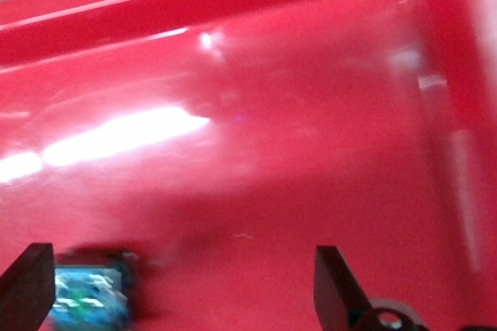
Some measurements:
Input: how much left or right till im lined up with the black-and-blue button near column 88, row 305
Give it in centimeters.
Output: 4.3 centimeters to the left
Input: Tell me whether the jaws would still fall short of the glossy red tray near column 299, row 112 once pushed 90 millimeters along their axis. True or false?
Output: False
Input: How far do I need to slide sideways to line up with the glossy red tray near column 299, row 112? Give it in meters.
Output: 0.052 meters to the right
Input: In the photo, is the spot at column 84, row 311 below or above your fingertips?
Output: Below
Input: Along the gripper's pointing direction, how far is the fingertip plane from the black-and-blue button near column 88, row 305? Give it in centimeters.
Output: 2.4 centimeters
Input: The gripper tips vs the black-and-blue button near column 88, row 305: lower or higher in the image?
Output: Higher
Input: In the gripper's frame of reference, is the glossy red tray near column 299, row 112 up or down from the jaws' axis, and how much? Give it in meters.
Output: 0.054 meters up
